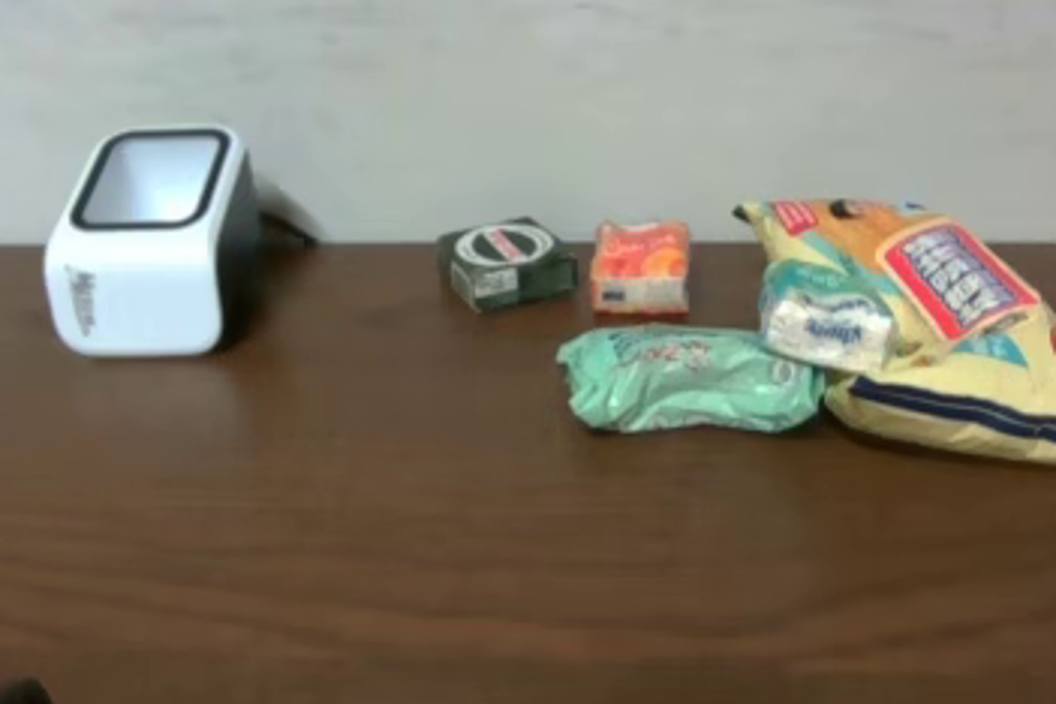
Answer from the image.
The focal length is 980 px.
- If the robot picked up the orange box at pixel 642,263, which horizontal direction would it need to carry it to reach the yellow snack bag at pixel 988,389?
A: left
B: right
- B
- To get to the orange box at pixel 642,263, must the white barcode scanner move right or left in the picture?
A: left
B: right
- B
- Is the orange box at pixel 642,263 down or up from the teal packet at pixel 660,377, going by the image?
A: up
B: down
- A
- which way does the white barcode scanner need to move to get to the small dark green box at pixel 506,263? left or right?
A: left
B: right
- B
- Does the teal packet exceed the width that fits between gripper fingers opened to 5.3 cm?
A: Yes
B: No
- B
